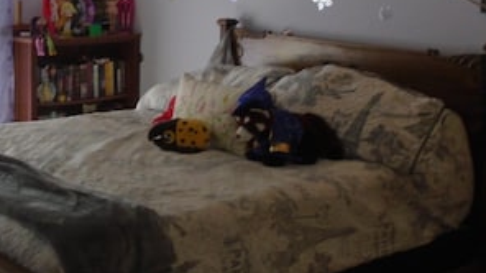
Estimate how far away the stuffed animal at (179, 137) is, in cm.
337.3
